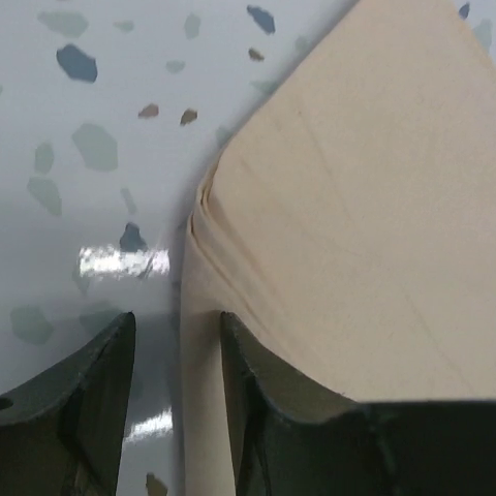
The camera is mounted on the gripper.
**Question:** What's the approach distance from the fingertips to the cloth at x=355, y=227, in m? No need to be exact. Digits only.
**Answer:** 0.06

**Question:** Left of the end effector or right of it, where's the cloth?
**Answer:** right

